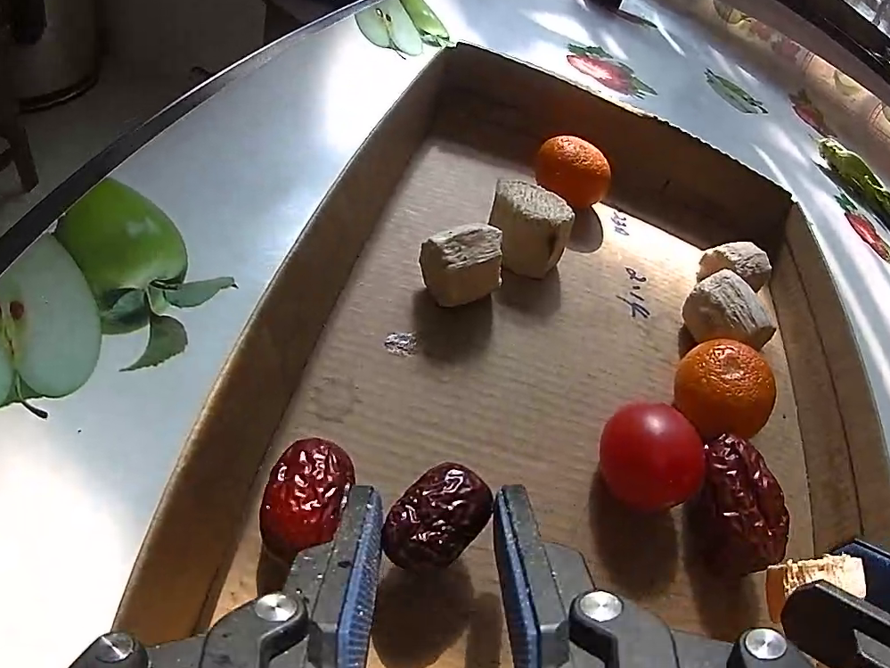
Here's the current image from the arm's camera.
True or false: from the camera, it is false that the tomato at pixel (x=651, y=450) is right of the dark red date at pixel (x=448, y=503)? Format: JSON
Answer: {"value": "false"}
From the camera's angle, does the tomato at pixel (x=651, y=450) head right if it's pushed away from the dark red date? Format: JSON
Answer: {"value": "yes"}
